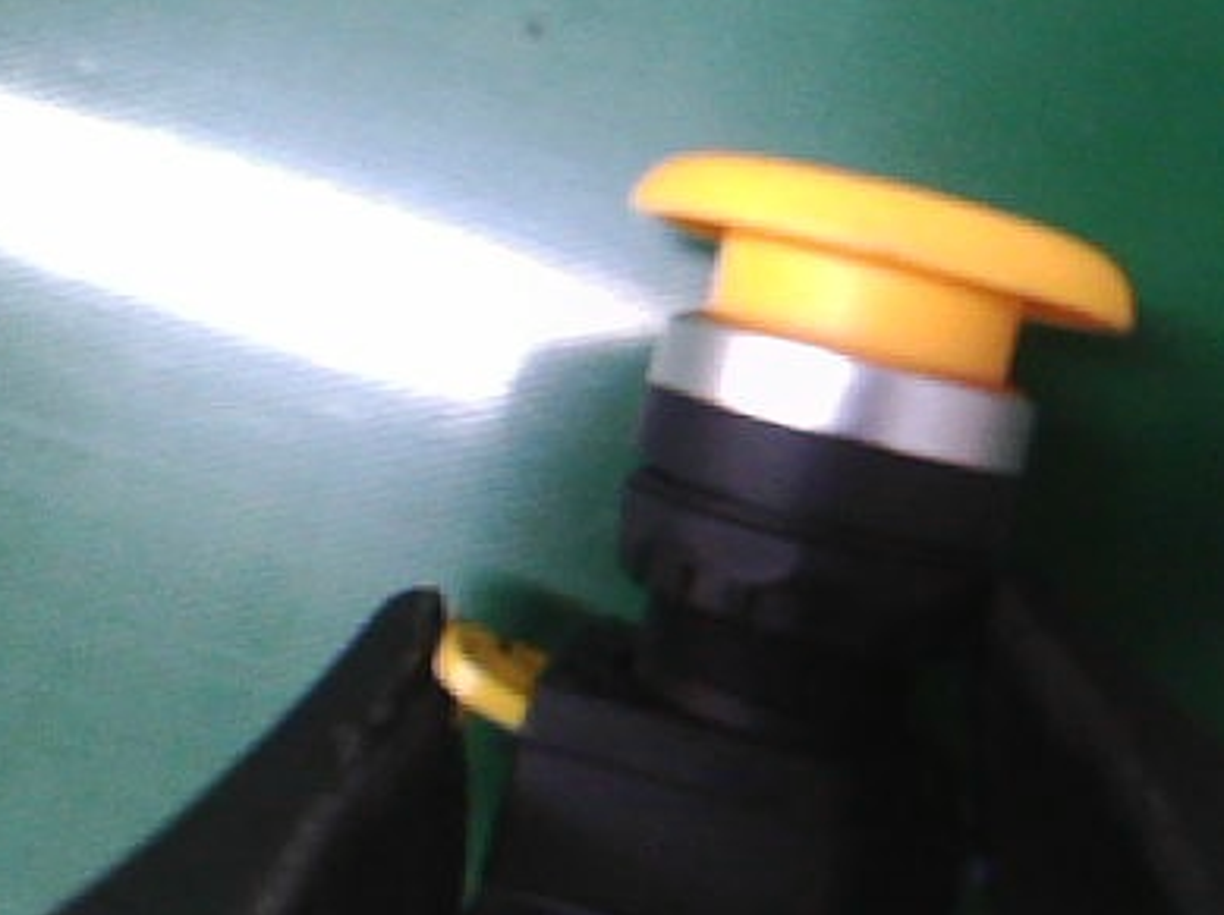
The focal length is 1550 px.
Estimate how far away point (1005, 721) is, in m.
0.106
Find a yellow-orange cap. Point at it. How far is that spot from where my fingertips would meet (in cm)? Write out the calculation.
Where the fingertips would meet: at (744, 706), depth ≈ 11.7 cm
Yellow-orange cap: at (873, 268), depth ≈ 11.1 cm
Ahead = object depth - fingertip depth = 11.1 - 11.7 = -0.6 cm
Right of the fingertips ≈ 0.9 cm
Down from the fingertips ≈ -3.3 cm
Straight-line distance = √(ahead² + right² + down²) = √((-0.6)² + 0.9² + (-3.3)²) = 3.5 cm
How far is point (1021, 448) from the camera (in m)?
0.114
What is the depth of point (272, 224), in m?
0.144
